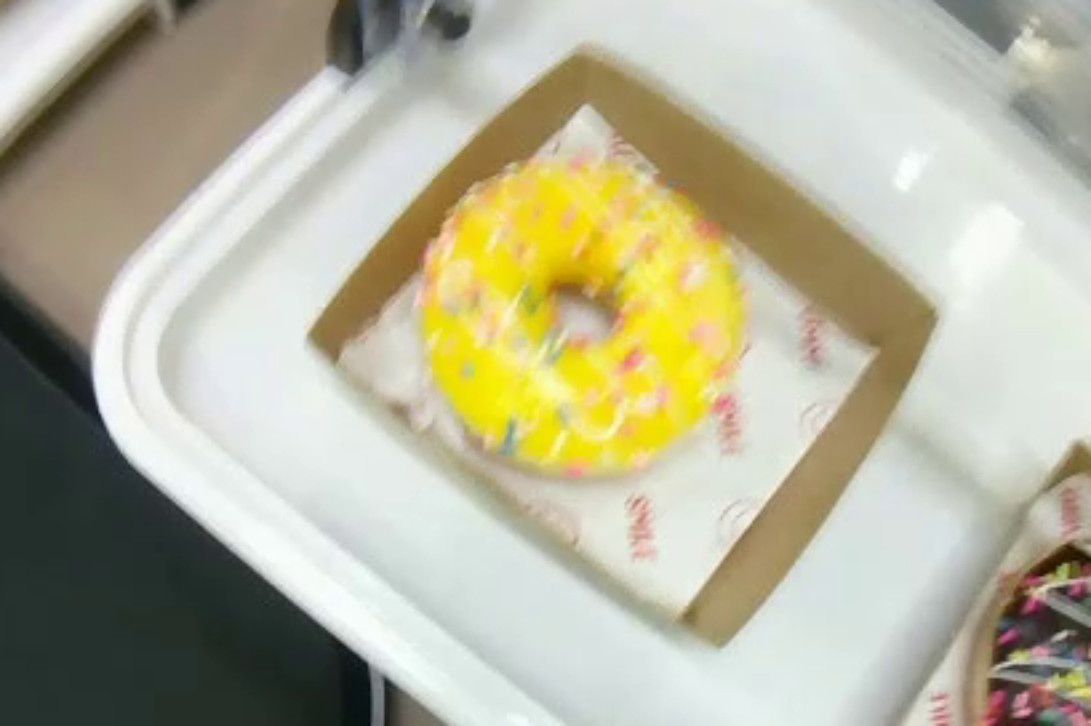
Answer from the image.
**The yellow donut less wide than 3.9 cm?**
no

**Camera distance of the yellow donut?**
25.4 cm

